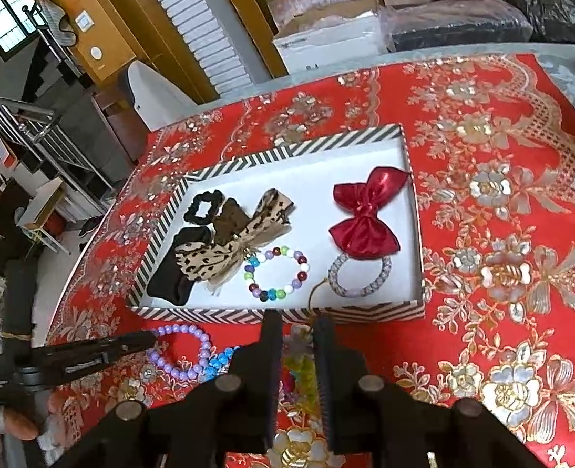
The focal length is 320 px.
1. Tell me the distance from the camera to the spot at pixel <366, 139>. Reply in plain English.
The camera's distance to the spot at pixel <366, 139> comes out to 37.4 centimeters.
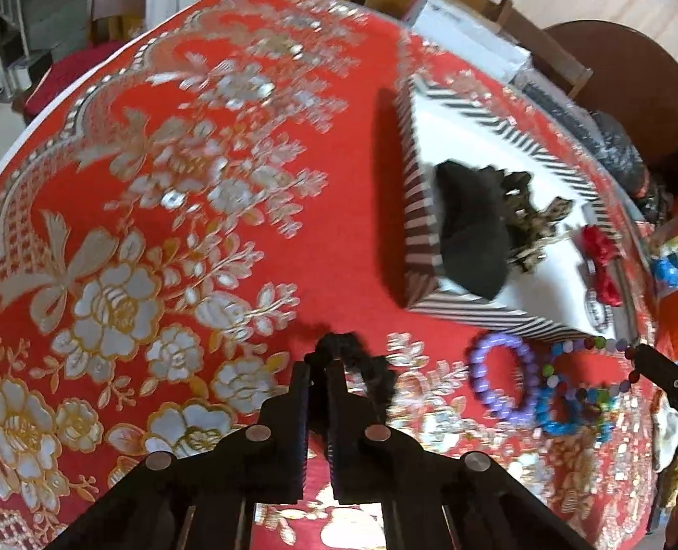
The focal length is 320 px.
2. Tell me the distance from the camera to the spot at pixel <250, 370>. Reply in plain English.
The camera's distance to the spot at pixel <250, 370> comes out to 14.5 centimeters.
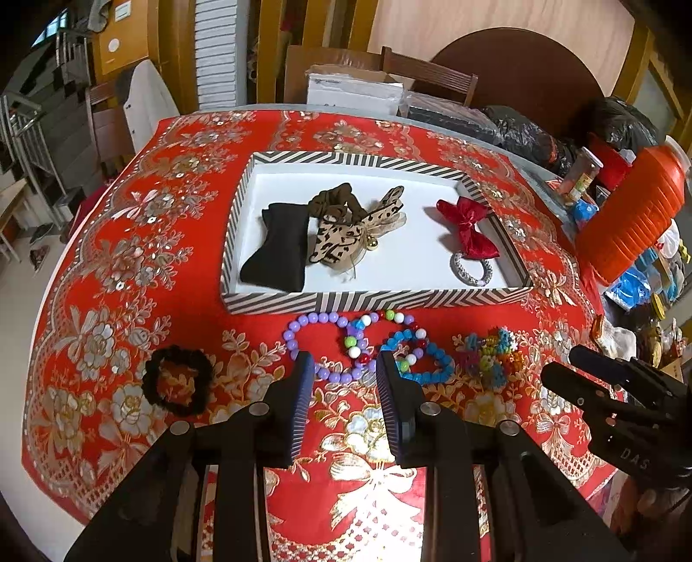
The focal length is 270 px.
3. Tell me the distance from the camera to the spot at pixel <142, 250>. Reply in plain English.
The camera's distance to the spot at pixel <142, 250> comes out to 24.6 centimeters.
